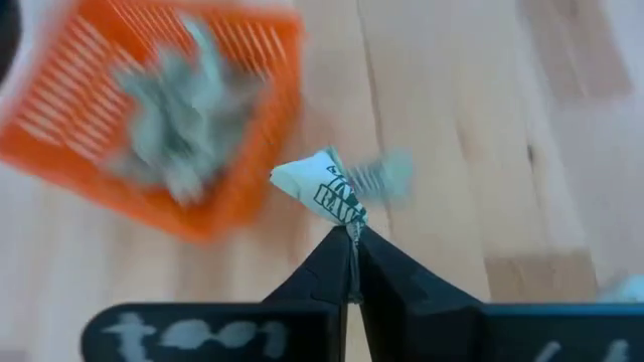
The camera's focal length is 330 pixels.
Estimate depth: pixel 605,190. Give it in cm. Approximately 15.7 centimeters
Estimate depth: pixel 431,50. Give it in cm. Approximately 19.7 centimeters
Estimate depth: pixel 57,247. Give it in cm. Approximately 21.3 centimeters
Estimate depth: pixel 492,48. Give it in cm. Approximately 18.9 centimeters
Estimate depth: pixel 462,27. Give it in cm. Approximately 19.7 centimeters
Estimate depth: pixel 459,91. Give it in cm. Approximately 18.6 centimeters
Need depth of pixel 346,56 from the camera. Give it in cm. Approximately 20.8 centimeters
